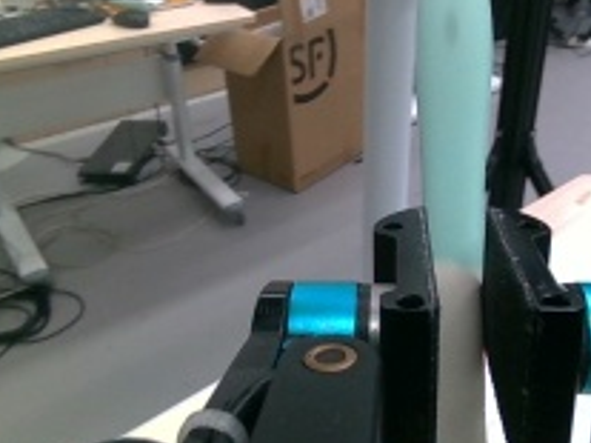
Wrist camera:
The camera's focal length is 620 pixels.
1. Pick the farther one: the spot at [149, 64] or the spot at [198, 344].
the spot at [149, 64]
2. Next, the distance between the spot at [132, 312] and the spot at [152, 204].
1.8 feet
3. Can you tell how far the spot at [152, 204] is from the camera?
7.1 feet
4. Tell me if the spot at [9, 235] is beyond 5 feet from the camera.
yep
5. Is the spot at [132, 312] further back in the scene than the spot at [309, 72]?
nope
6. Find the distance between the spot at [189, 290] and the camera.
5.8 feet
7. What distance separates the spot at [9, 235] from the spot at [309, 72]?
3.2 feet
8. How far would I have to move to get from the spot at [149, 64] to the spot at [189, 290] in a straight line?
2.5 feet
